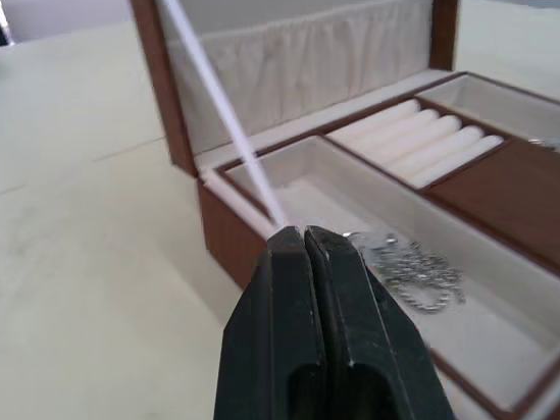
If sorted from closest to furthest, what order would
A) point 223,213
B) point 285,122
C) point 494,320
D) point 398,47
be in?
point 494,320, point 223,213, point 285,122, point 398,47

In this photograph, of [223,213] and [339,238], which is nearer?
[339,238]

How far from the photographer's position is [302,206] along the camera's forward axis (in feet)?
0.713

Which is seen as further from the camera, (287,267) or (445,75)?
(445,75)

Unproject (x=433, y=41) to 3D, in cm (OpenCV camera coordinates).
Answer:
(11.6, -12.8, 30.3)

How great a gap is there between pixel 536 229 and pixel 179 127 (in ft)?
0.517

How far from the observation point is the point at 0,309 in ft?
0.661

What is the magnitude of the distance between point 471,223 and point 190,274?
0.141 metres

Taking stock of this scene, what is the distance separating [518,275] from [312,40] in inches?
6.55

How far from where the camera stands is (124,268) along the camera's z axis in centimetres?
22.3

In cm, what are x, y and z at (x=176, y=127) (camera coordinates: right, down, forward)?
(-4.9, -3.9, 19.0)

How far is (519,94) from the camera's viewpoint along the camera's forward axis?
266 mm

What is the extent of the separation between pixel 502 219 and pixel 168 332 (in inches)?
6.09

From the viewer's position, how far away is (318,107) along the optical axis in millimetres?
255

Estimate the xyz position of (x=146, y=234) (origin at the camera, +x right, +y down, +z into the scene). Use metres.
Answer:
(-0.082, 0.015, 0.245)

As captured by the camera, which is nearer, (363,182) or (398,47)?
(363,182)

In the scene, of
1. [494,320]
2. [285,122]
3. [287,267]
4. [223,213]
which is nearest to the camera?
[287,267]

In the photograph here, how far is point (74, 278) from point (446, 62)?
0.296 metres

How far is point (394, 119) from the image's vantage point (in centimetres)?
23.9

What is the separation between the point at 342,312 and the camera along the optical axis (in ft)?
0.212

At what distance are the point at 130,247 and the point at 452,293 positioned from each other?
0.174 metres

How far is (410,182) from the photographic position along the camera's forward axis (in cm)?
18.9

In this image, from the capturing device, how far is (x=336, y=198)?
21.9cm
